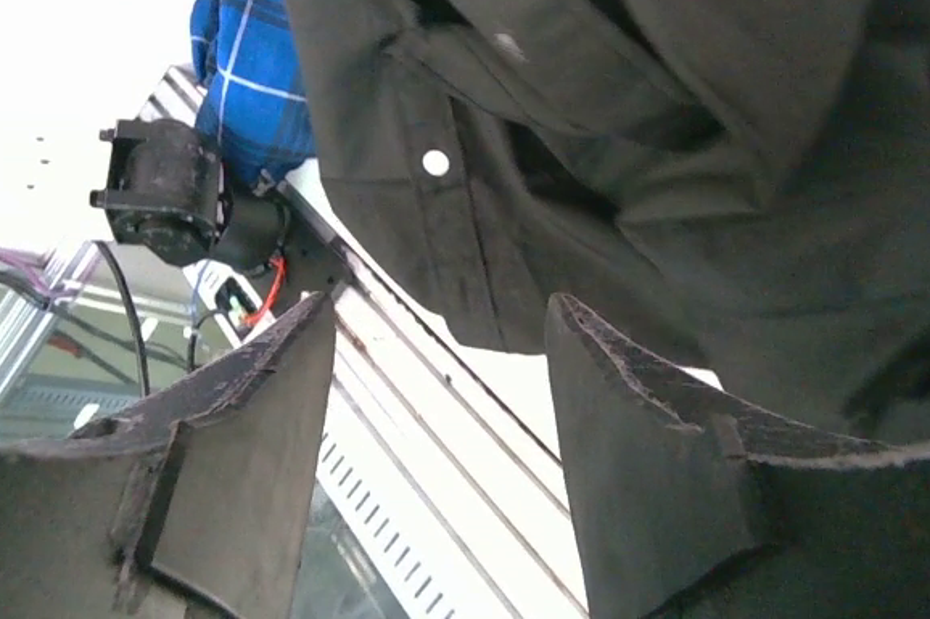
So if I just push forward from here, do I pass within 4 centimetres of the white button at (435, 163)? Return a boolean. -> False
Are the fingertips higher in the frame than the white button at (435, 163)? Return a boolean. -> False.
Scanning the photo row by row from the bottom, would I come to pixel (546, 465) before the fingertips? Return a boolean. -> True.
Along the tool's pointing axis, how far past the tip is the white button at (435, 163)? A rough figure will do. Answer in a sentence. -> The axial distance from the jaws to the white button at (435, 163) is 5 inches.
